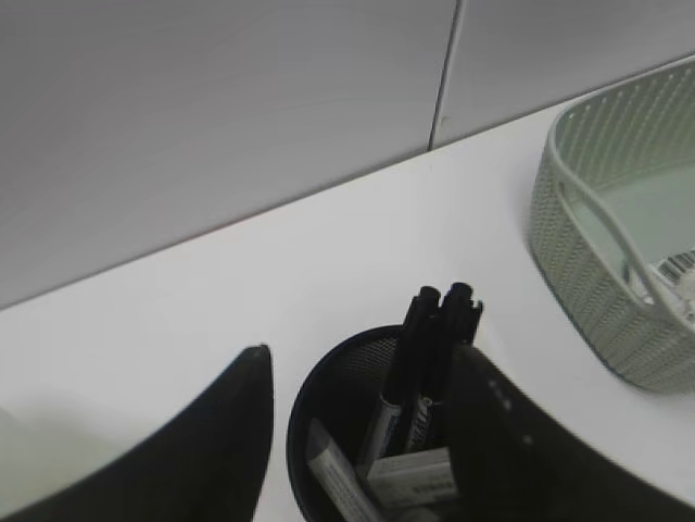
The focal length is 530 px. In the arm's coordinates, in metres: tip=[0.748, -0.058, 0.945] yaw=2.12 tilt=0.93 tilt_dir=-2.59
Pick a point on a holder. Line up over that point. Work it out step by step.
Holder: at (327, 404)
Spot straight below the gripper: (354, 468)
Offset right in the picture: about -0.010 m
Offset up in the picture: about 0.019 m
Picture right, in the arm's axes = (cos(yaw), sin(yaw)) = (cos(2.12), sin(2.12)) = (-0.522, 0.853)
Picture up, in the arm's axes = (-sin(yaw), cos(yaw)) = (-0.853, -0.522)
Move = offset right * picture right + offset up * picture up = -0.010 * (-0.522, 0.853) + 0.019 * (-0.853, -0.522) = (-0.011, -0.018) m
Goal = tip + move = (0.748, -0.058) + (-0.011, -0.018) = (0.737, -0.076) m
Length of the move = sqrt((-0.011)^2 + (-0.018)^2) = 0.021 m
Lined up before moving (within 0.02 m)? 0.021 >= 0.02, so no
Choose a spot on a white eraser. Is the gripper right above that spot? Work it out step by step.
White eraser: at (409, 473)
Spot straight below the gripper: (354, 468)
Offset right in the picture: about 0.020 m
Offset up in the picture: about -0.003 m
Picture right, in the arm's axes = (cos(yaw), sin(yaw)) = (cos(2.12), sin(2.12)) = (-0.522, 0.853)
Picture up, in the arm's axes = (-sin(yaw), cos(yaw)) = (-0.853, -0.522)
Move = offset right * picture right + offset up * picture up = 0.020 * (-0.522, 0.853) + (-0.003) * (-0.853, -0.522) = (-0.008, 0.019) m
Goal = tip + move = (0.748, -0.058) + (-0.008, 0.019) = (0.740, -0.039) m
Length of the move = sqrt((-0.008)^2 + 0.019^2) = 0.021 m
Lined up (within 0.02 m)? 0.021 >= 0.02, so no
